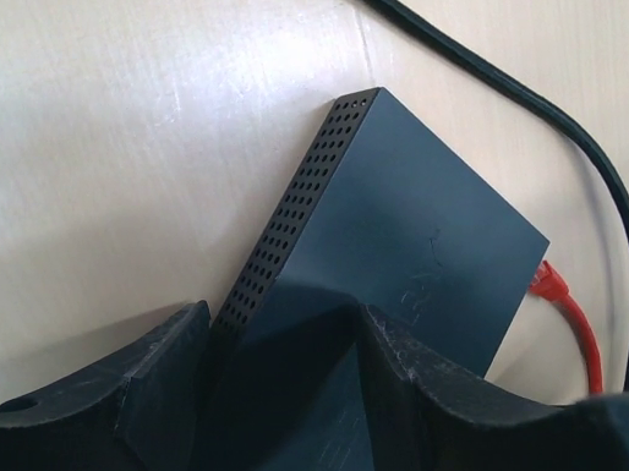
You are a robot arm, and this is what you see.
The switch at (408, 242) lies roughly 4.6cm from the fingertips.
